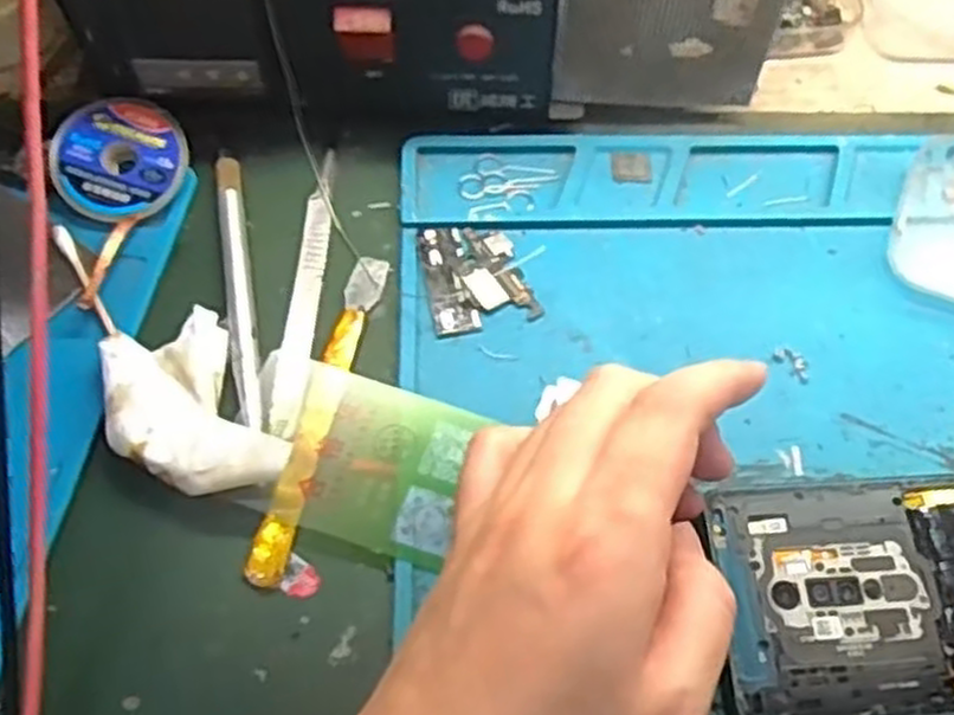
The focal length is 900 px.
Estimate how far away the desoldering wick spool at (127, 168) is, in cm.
31.9
